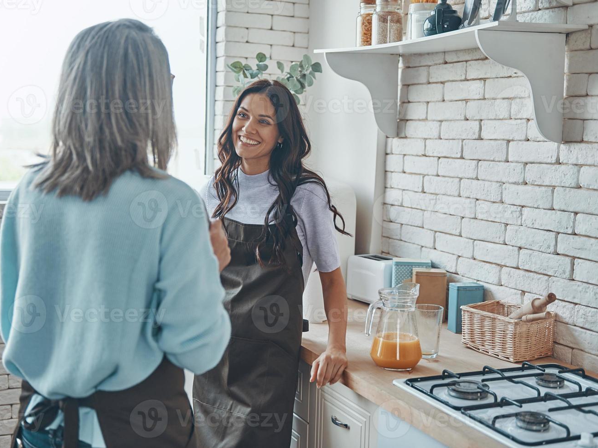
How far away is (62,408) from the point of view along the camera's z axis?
123cm

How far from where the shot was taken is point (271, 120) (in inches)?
83.2

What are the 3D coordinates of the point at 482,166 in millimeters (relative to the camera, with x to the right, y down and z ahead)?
(650, -205, 2308)

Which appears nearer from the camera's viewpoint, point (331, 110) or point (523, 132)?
point (523, 132)

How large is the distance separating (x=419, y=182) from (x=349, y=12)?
0.85 metres

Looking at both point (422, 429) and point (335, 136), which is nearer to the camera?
point (422, 429)

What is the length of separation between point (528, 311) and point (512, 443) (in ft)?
2.31

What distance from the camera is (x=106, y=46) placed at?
3.94ft

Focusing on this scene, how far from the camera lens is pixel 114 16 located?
300cm

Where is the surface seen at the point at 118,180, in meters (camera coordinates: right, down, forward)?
(-0.33, -0.08, 1.18)

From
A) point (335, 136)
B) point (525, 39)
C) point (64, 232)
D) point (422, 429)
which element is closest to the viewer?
point (64, 232)

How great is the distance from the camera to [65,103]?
1.20 metres

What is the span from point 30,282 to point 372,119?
1860 millimetres

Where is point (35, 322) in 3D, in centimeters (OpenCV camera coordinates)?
(-48, 18, 118)

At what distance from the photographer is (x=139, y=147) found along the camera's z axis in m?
1.22

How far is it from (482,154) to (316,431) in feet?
3.64

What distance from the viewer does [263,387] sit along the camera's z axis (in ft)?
6.48

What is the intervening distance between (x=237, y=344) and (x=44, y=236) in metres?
0.93

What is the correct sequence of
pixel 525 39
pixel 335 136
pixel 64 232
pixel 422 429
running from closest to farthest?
pixel 64 232 < pixel 422 429 < pixel 525 39 < pixel 335 136

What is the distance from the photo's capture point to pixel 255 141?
82.6 inches

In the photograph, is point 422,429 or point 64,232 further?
point 422,429

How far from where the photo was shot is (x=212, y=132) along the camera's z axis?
10.6 feet

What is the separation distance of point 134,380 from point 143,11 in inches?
90.1
